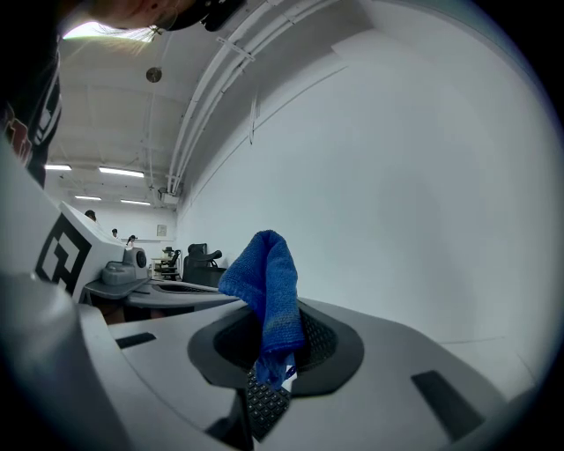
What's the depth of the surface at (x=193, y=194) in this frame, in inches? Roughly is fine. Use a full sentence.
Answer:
Seen from the camera, the surface at (x=193, y=194) lies at a depth of 83 in.
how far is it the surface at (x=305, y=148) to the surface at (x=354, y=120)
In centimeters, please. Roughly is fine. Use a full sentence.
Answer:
From the surface at (x=305, y=148) to the surface at (x=354, y=120) it is 26 cm.
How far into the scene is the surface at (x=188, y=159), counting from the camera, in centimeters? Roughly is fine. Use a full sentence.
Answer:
The surface at (x=188, y=159) appears at a camera distance of 167 cm.
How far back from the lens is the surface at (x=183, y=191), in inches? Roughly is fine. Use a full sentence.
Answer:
In this image, the depth of the surface at (x=183, y=191) is roughly 113 in.
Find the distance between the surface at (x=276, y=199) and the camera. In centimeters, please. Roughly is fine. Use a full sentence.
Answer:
From the viewpoint of this photo, the surface at (x=276, y=199) is 71 cm away.
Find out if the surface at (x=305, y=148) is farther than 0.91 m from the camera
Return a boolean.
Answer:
False
